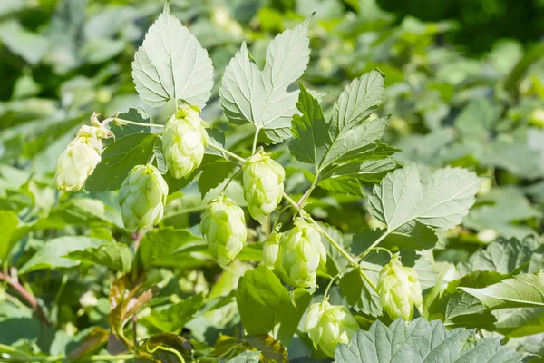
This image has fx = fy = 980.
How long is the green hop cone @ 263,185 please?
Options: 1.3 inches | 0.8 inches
1.3 inches
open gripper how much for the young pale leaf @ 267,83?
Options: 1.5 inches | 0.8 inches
1.5 inches
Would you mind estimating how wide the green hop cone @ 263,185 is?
0.7 inches
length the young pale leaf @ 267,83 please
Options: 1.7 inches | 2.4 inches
2.4 inches
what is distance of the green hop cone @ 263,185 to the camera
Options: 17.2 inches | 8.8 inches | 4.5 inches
17.2 inches
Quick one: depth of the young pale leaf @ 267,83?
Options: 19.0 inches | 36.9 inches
19.0 inches
